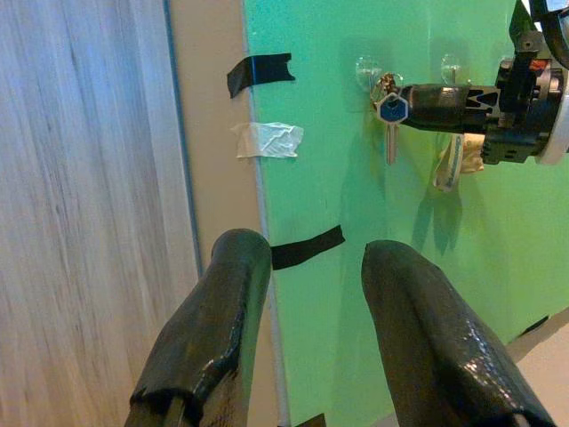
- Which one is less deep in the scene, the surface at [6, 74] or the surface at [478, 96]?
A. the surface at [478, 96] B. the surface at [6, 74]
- A.
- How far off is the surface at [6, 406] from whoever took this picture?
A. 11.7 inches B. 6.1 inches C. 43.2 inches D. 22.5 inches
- A.
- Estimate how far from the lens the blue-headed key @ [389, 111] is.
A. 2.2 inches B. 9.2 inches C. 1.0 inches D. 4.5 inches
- B.
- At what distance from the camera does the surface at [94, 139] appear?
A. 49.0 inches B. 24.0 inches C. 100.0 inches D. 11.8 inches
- D.
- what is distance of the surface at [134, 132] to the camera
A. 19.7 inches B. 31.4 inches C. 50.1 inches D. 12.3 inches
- D.
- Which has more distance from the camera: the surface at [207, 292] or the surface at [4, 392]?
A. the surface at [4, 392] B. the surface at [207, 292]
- A.
